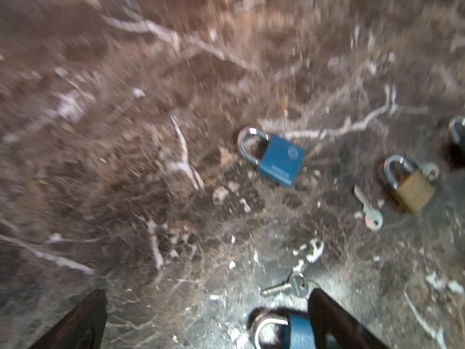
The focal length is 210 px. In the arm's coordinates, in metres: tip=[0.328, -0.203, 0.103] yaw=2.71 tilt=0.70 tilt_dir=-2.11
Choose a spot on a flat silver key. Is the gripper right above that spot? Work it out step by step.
Flat silver key: at (368, 210)
Where the gripper would land: (193, 269)
Offset right in the image ≈ 0.172 m
Offset up in the image ≈ 0.047 m
Image right, in the arm's axes = (cos(yaw), sin(yaw)) = (cos(2.71), sin(2.71)) = (-0.908, 0.418)
Image up, in the arm's axes = (-sin(yaw), cos(yaw)) = (-0.418, -0.908)
Move = offset right × image right + offset up × image up = 0.172 × (-0.908, 0.418) + 0.047 × (-0.418, -0.908) = (-0.176, 0.029) m
Goal = tip + move = (0.328, -0.203) + (-0.176, 0.029) = (0.152, -0.174) m
Distance to move = √((-0.176)² + 0.029²) = 0.178 m
Lined up (within 0.02 m)? 0.178 ≥ 0.02, so no
